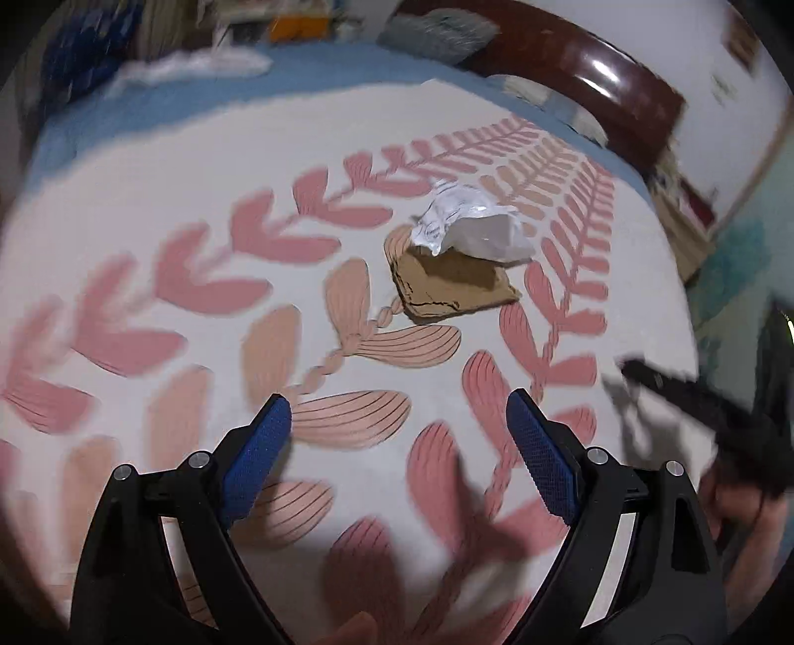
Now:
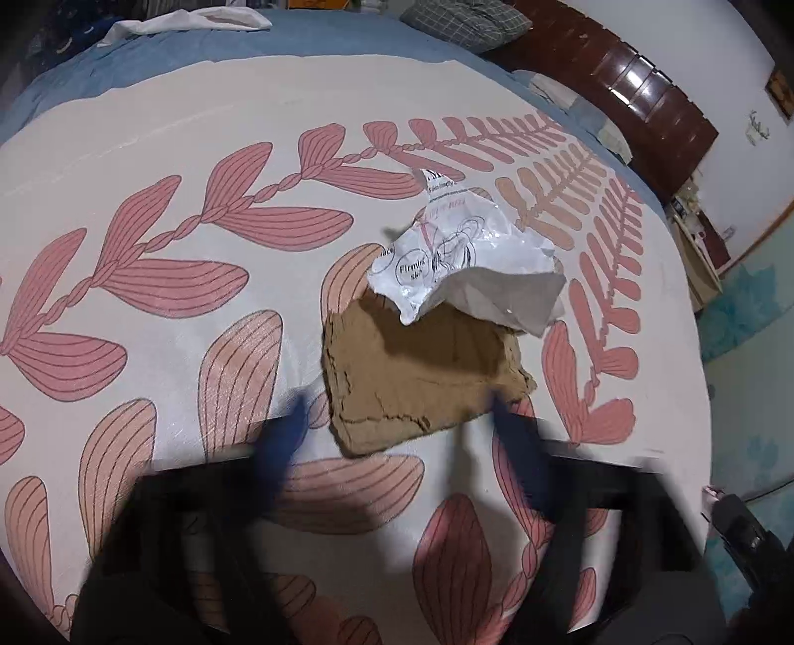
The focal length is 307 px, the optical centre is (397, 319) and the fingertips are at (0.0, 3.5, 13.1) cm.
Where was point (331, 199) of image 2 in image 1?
[376, 200]
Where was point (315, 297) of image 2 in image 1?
[382, 251]
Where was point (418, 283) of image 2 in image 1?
[439, 239]
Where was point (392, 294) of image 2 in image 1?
[425, 244]
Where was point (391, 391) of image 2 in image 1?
[434, 292]
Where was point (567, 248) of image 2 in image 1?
[540, 218]
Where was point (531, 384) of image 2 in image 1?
[518, 294]
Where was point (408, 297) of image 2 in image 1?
[434, 247]
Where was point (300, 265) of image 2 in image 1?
[369, 236]
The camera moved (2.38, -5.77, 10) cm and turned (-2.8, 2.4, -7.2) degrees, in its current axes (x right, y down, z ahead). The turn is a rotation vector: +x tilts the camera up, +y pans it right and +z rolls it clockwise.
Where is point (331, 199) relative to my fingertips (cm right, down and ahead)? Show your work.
In image 1: (376, 200)
Lens distortion: too large to triangulate
Depth ≈ 17.6 cm
Right of the camera ≈ -4.0 cm
Down from the camera ≈ -7.4 cm
From the fingertips = (right, down, depth) - fingertips = (-4.0, -7.4, 17.6) - (0.0, 3.5, 13.1) = (-4.0, -10.9, 4.5) cm
If I closed now, would that point be between the fingertips? no
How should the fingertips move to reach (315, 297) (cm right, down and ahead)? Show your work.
In image 1: (382, 251)
Lens distortion: small
Without the rotation = (382, 251) rotated by (2.8, -2.4, 7.2) degrees = (379, 233)
Shift in x = 379 - 315 = 64 px
Pixels from centre = 379 - 397 = -18 px
Depth = (focal length * move right - pixels from centre * move ahead) / shift = (307 * 2.38 - (-18) * 10) / 64 = (730.66 - (-180)) / 64 = 910.66 / 64 = 14.2 cm
Right of the camera = (x - centre x) * depth / focal length = (315 - 397) * 14.2 / 307 = -3.8 cm
Down from the camera = (y - centre y) * depth / focal length = (297 - 319) * 14.2 / 307 = -1.0 cm
From the fingertips = (right, down, depth) - fingertips = (-3.8, -1.0, 14.2) - (0.0, 3.5, 13.1) = (-3.8, -4.5, 1.1) cm
If I closed now, would that point be between the fingertips? no
